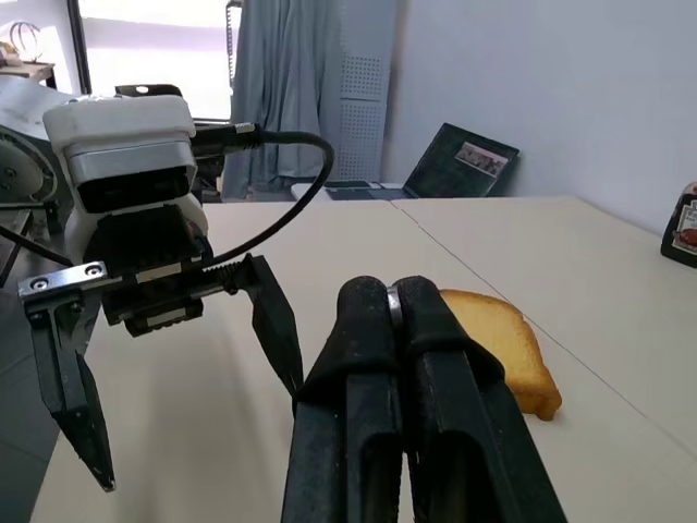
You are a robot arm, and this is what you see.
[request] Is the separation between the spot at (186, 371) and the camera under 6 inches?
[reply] No.
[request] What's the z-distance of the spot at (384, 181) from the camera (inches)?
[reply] It's 59.2 inches away.
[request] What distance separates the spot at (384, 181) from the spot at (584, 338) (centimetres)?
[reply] ~116.9 centimetres
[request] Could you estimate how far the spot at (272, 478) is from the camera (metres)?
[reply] Roughly 0.239 metres from the viewpoint.
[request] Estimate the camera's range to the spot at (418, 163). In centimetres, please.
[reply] I'd say 118.7 centimetres.
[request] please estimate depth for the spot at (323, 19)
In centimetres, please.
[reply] Looks like 121.1 centimetres.
